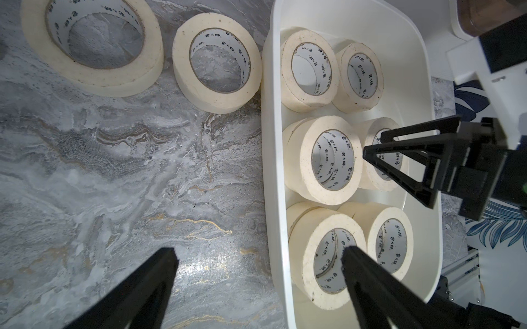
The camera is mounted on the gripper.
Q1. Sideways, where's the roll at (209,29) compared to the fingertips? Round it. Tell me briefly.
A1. About 6 cm left.

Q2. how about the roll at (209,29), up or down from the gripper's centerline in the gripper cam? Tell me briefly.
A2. Up from the camera's view.

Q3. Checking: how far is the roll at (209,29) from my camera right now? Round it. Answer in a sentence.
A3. The camera is 23 cm from the roll at (209,29).

